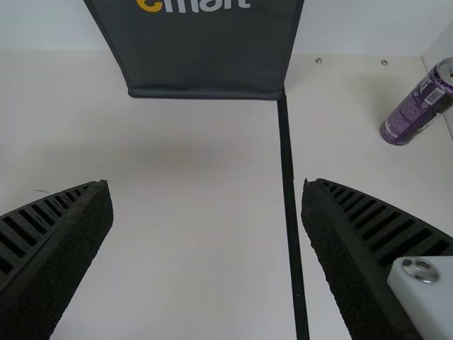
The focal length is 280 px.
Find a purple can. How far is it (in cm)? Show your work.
Pixel: (417, 105)
Opposite edges: (411, 92), (437, 115)
Size in pixels = sqrt((437 - 411)^2 + (115 - 92)^2) = 35 px
Physical size ≈ 5.1 cm
Depth = focal length * physical size / size in pixels = 280 * 5.1 / 35 = 40.8 cm
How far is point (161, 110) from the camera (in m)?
0.530
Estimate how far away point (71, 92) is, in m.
0.547
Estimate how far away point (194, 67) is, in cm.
48.2
